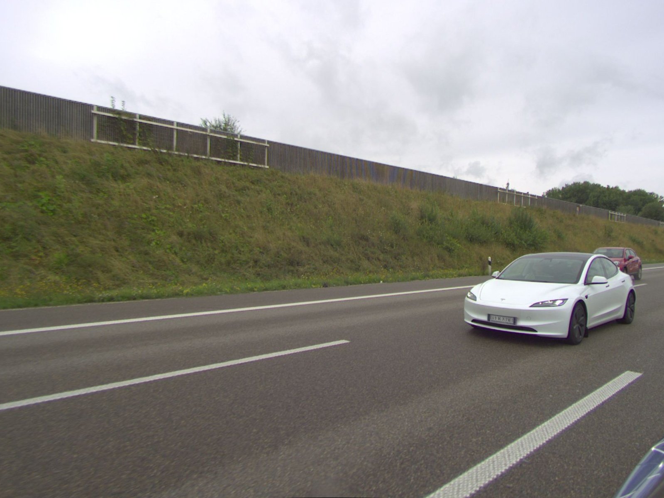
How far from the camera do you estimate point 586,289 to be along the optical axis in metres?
6.71

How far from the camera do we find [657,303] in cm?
1095

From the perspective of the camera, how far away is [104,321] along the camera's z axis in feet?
25.9

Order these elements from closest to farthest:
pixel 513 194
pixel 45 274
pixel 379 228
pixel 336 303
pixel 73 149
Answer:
pixel 336 303
pixel 45 274
pixel 73 149
pixel 379 228
pixel 513 194

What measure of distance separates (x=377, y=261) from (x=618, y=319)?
574 inches

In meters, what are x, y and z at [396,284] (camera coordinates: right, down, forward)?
(2.53, 1.33, 16.09)

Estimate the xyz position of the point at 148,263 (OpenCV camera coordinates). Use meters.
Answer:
(-6.86, 0.53, 15.42)

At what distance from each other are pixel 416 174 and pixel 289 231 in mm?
21010

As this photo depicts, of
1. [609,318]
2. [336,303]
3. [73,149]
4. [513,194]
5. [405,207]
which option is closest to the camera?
[609,318]

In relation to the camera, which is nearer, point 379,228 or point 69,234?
point 69,234

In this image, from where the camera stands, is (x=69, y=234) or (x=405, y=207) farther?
(x=405, y=207)

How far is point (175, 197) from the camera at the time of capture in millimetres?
19788

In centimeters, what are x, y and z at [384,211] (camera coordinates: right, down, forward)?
(370, -257, 2917)

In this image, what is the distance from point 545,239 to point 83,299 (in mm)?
37747

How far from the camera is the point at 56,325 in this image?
7516 mm

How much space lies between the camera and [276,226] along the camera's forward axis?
840 inches

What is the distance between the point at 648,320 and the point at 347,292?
7.64 metres

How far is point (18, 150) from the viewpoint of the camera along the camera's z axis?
1742 centimetres

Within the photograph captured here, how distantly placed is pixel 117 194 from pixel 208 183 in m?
5.04

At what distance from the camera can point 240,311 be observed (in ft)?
30.6

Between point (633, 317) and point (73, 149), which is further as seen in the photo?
point (73, 149)

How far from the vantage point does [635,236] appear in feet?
208

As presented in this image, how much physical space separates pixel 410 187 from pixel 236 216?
2157 cm
